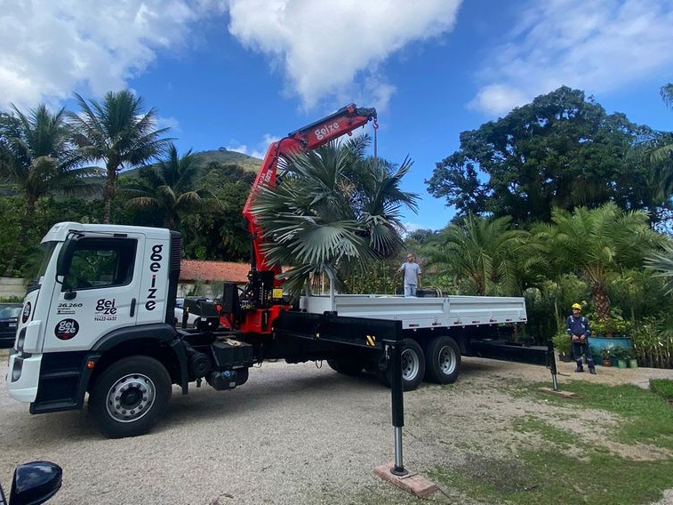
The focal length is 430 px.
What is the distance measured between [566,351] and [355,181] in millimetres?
8931

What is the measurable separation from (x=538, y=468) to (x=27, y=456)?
5.78m

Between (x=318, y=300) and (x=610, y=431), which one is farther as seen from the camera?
(x=318, y=300)

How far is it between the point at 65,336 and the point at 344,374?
623 centimetres

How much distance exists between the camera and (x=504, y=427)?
622 cm

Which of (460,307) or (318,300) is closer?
(318,300)

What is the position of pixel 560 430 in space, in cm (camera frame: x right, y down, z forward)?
(312, 249, 605)

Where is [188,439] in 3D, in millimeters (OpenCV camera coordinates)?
(-1896, 2403, 5564)

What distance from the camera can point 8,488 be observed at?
410 centimetres

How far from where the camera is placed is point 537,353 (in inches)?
351

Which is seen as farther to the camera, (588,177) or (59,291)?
(588,177)

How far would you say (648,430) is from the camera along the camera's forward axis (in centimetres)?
605

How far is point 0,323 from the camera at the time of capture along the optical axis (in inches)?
499

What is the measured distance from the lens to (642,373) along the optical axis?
1060cm

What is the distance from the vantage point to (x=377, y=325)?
597cm

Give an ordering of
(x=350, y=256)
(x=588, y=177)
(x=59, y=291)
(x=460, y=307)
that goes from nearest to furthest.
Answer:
(x=59, y=291)
(x=350, y=256)
(x=460, y=307)
(x=588, y=177)

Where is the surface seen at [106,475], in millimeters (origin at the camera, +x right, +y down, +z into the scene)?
(-2377, 2298, 4470)

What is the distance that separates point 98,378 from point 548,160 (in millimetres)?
24704

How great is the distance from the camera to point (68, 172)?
2498 centimetres

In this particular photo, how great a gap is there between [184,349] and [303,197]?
346 centimetres

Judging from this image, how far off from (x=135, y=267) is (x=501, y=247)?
41.7ft

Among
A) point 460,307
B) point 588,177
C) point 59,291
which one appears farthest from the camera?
point 588,177

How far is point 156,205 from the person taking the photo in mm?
27690
